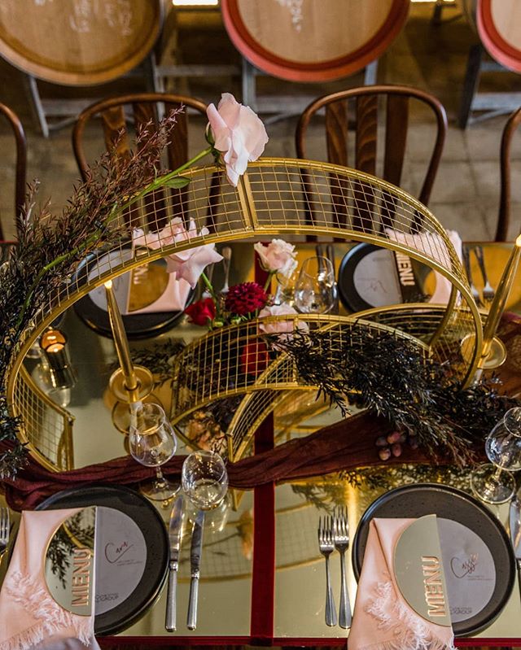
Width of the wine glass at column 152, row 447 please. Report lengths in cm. 7.9
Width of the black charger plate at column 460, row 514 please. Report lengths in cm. 26.2
